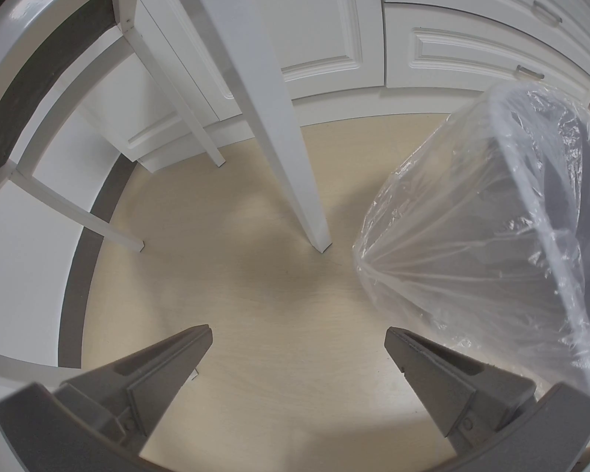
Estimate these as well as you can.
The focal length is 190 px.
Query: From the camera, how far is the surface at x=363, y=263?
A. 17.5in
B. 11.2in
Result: B
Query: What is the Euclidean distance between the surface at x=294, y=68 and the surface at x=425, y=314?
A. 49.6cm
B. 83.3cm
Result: A
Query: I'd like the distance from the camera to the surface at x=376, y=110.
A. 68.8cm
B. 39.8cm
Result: B
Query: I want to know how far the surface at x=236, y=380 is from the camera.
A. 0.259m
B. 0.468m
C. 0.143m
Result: A
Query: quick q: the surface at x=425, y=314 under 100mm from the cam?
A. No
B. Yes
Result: A
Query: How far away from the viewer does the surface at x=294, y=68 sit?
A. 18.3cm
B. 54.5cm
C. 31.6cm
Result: C
